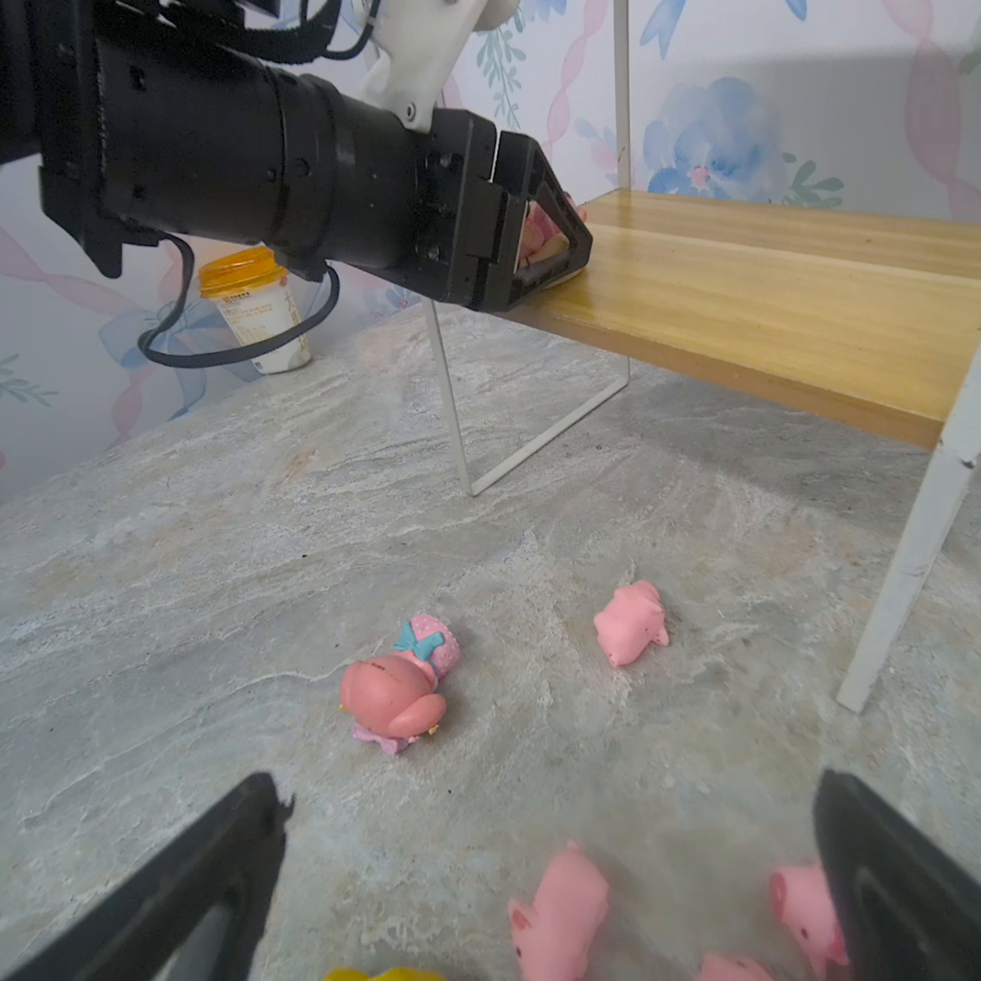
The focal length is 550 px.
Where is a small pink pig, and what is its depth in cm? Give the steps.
Position in the image: (556, 925)
Opposite edges: (509, 911), (607, 911)
Size in pixels = 607 - 509 = 98 px
Actual size ≈ 3.7 cm
Distance = focal length · actual size / size in pixels = 550 · 3.7 / 98 = 20.8 cm
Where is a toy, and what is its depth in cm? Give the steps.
Position in the image: (627, 624)
Opposite edges: (598, 634), (664, 612)
Size in pixels = √((664 - 598)² + (634 - 612)²) = 70 px
Actual size ≈ 3.8 cm
Distance = focal length · actual size / size in pixels = 550 · 3.8 / 70 = 29.9 cm
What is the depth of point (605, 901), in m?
0.213
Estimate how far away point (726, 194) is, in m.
0.547
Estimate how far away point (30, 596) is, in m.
0.400
